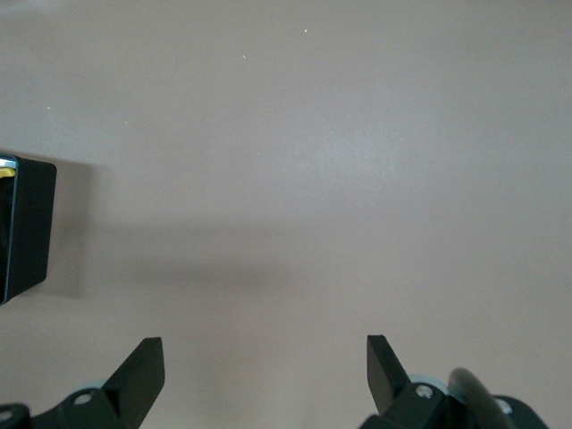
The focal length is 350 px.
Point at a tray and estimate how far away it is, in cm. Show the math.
Position in the image: (27, 224)
Opposite edges: (28, 159), (28, 289)
Size in the image = 289 - 159 = 130 px
Real size ≈ 22.1 cm
Depth = focal length * real size / size in the image = 350 * 22.1 / 130 = 59.5 cm
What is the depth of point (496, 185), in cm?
61.0
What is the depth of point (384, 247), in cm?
62.6
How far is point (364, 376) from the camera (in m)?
0.653
